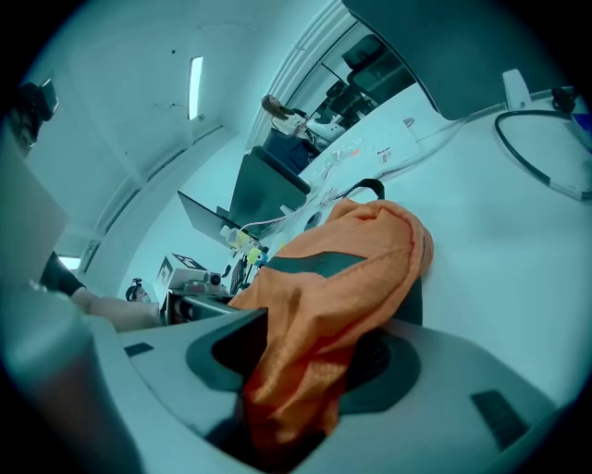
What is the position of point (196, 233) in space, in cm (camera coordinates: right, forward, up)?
(-196.7, 235.5, 16.1)

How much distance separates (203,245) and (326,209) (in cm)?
279.2

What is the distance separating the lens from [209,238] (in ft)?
8.03

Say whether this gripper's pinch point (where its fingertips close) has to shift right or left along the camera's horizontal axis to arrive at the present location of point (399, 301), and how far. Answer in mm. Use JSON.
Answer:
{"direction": "right", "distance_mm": 58}

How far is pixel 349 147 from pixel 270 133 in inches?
36.52

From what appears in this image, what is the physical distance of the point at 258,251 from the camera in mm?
382

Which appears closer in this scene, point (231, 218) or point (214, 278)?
point (214, 278)

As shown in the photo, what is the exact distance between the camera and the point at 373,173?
224 millimetres

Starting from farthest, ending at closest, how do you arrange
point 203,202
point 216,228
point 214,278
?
point 203,202
point 216,228
point 214,278

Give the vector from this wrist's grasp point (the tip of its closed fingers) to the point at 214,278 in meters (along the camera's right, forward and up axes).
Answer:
(-0.133, 0.102, -0.007)

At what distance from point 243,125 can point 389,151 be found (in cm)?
402.1

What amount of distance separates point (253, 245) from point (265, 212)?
0.599 ft

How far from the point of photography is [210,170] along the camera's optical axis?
2.60 meters

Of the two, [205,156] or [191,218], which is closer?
[191,218]

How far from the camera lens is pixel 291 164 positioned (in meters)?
1.07

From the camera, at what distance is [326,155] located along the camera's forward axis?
0.70 m

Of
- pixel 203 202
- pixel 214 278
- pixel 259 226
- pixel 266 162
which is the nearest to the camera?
pixel 214 278

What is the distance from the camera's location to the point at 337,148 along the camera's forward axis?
1.916 ft

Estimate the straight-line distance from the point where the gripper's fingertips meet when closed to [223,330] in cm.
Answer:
5.9

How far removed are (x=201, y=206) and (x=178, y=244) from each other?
8.237ft

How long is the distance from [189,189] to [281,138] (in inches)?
102.93

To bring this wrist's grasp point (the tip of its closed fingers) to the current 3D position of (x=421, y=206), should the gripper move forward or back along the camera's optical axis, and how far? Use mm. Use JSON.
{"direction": "forward", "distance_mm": 24}

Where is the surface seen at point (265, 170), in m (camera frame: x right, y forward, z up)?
(-0.101, 0.390, 0.216)

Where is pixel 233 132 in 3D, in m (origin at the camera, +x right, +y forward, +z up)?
(-1.709, 2.944, 2.882)

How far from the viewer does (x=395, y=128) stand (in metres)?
0.24

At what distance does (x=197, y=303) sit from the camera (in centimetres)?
14.4

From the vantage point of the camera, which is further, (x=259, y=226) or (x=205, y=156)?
(x=205, y=156)
